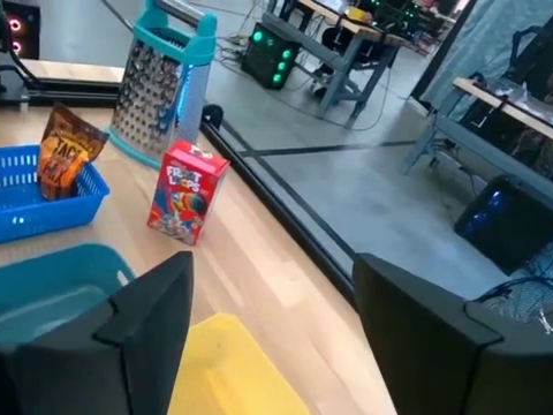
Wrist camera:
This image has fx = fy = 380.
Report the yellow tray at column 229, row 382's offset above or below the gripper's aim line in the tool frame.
down: 24.4 centimetres
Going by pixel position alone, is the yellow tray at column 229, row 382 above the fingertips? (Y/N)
N
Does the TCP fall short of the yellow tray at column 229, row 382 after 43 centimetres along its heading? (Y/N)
N
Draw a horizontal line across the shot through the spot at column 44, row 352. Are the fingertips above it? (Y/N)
Y
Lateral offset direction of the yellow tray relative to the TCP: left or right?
left
